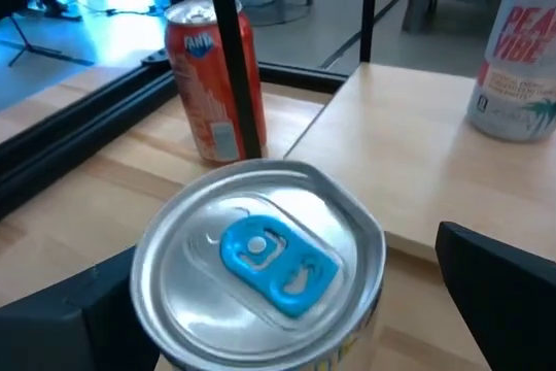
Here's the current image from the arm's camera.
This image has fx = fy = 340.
I want to know the distance between the gripper fingertips and the can seen at (x=261, y=256). Roughly is fine. Use a full sentence. The can seen at (x=261, y=256) is located 0.04 metres from the end effector's fingertips.
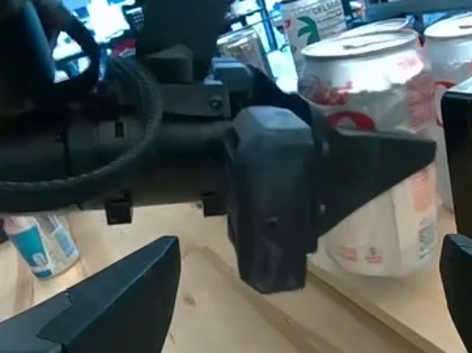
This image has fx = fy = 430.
I want to know the distance between the gripper fingertips and the Diet Coke seen at (x=470, y=39). Roughly is fine. Use a full sentence. The Diet Coke seen at (x=470, y=39) is located 0.18 metres from the end effector's fingertips.
